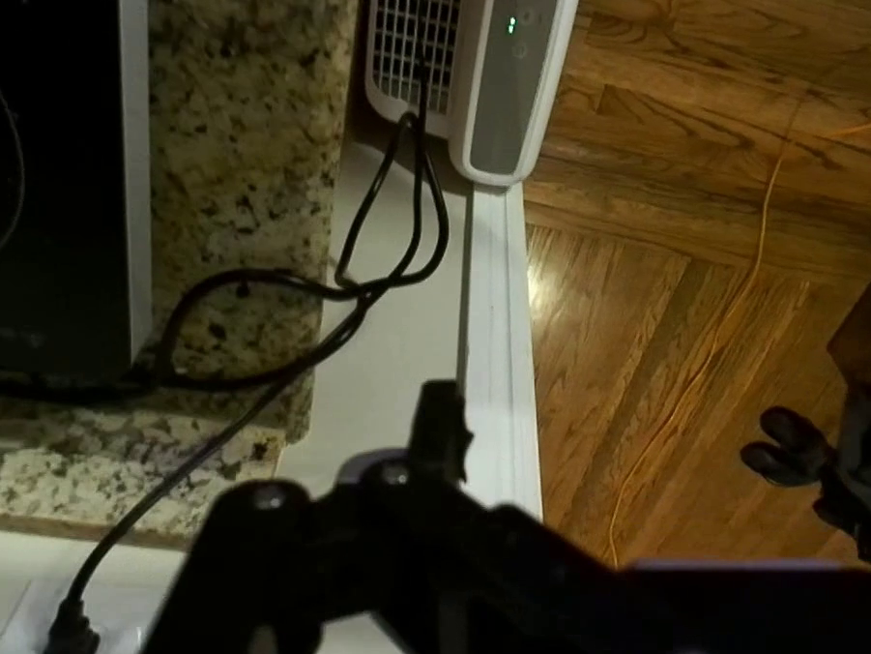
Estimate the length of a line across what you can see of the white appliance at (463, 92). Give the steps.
True span ~ 24.1 cm
Endpoints: (366, 92), (555, 92)
Apparent span = 555 - 366 = 189 px
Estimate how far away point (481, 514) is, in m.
0.099
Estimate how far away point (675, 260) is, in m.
1.610
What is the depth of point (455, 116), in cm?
87.7
